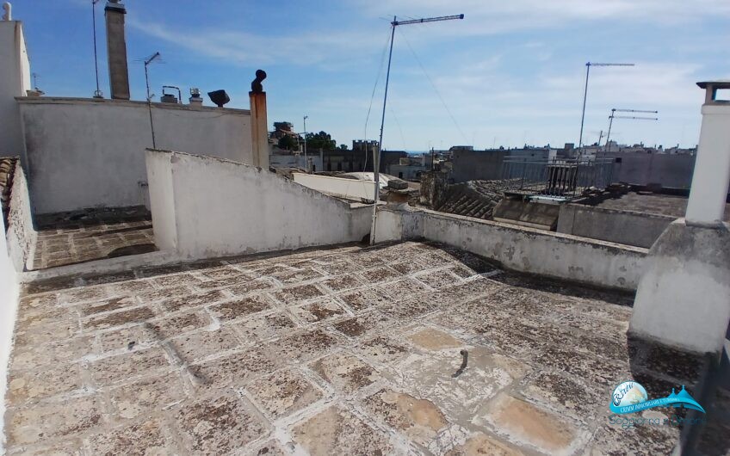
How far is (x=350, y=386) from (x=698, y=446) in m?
2.14

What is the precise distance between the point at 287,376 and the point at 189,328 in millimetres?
1183

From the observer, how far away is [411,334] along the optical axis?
3.53 metres

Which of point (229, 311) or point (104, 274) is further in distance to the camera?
point (104, 274)

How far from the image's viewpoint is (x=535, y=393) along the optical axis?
105 inches

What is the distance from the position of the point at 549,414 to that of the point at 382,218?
16.6 feet

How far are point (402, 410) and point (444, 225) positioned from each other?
4011mm

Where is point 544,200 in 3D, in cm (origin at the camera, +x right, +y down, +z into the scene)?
(445, -69, 952)

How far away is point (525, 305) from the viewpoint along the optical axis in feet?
13.7

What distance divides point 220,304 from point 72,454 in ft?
6.29

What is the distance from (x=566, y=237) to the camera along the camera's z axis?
4934 millimetres

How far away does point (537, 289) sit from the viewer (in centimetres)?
467

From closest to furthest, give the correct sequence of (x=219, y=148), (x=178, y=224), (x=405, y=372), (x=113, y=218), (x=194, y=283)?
(x=405, y=372)
(x=194, y=283)
(x=178, y=224)
(x=113, y=218)
(x=219, y=148)

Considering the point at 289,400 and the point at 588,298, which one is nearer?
the point at 289,400

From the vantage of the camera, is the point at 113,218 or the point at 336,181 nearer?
the point at 113,218

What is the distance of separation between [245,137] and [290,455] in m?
10.2

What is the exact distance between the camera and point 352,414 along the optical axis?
2443 mm

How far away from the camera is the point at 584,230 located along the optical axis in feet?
27.0

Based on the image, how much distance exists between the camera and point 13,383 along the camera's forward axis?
2598 millimetres

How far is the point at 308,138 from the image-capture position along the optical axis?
5691 cm

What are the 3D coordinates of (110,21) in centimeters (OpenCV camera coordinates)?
(-640, -521, 966)

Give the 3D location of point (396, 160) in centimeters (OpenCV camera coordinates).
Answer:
(385, -827, 4700)

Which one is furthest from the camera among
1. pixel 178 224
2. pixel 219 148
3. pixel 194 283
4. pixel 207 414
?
pixel 219 148
